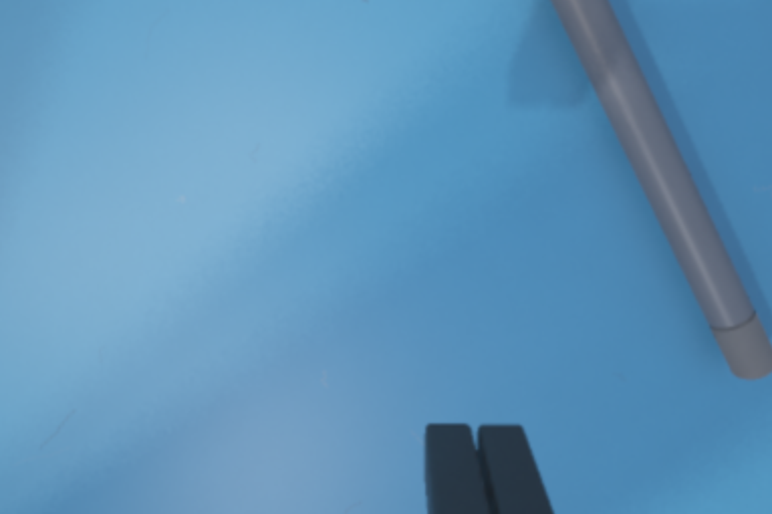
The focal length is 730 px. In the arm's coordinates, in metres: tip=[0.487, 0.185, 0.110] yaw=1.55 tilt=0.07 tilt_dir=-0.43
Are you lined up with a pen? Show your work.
Pen: pixel (609, 63)
Spot straight below the gripper: (452, 298)
Gap right in the picture ≈ 0.030 m
Gap up in the picture ≈ 0.055 m
Picture right, in the arm's axes = (cos(yaw), sin(yaw)) = (cos(1.55), sin(1.55)) = (0.021, 1.000)
Picture up, in the arm's axes = (-sin(yaw), cos(yaw)) = (-1.000, 0.021)
Move = gap right × picture right + gap up × picture up = 0.030 × (0.021, 1.000) + 0.055 × (-1.000, 0.021) = (-0.054, 0.031) m
Target = tip + move = (0.487, 0.185) + (-0.054, 0.031) = (0.433, 0.216) m
Length of the move = √((-0.054)² + 0.031²) = 0.062 m
Lined up (within 0.02 m)? 0.062 ≥ 0.02, so no
